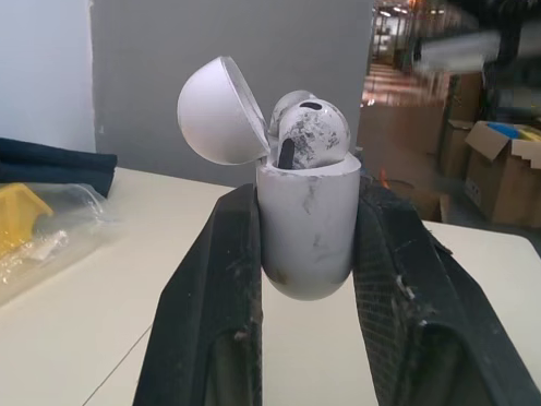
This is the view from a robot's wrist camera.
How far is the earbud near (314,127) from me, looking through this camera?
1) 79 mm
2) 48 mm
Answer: 1)
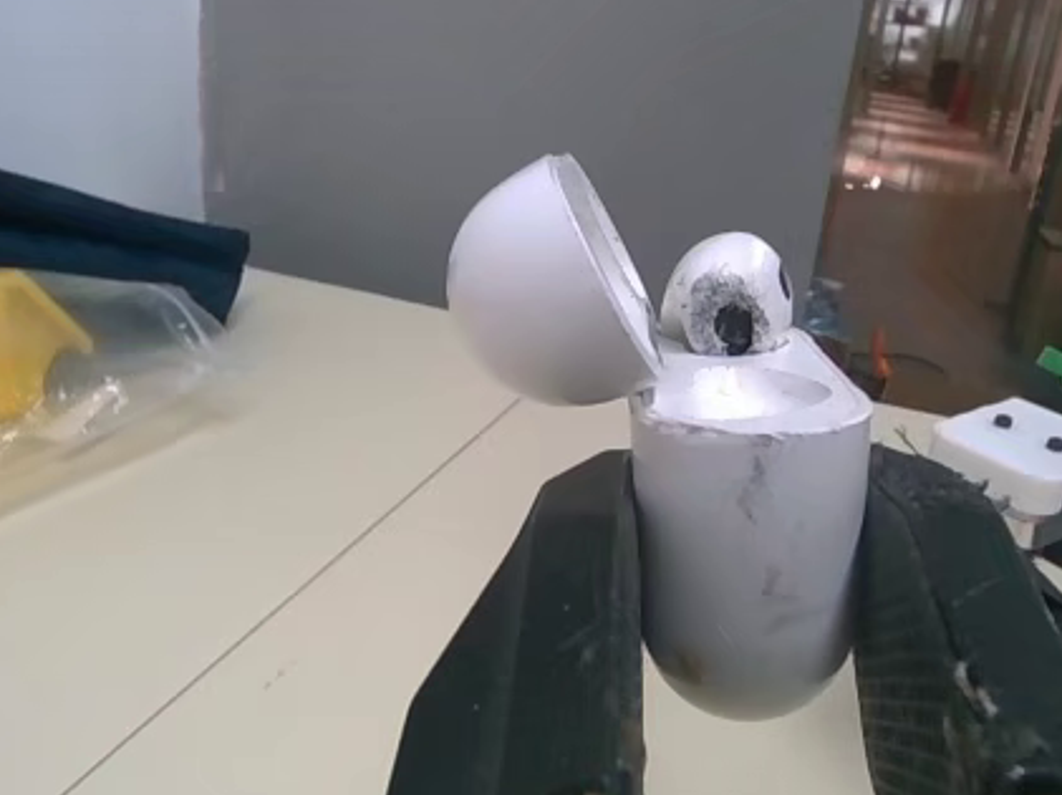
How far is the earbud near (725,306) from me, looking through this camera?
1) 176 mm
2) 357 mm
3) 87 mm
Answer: 3)
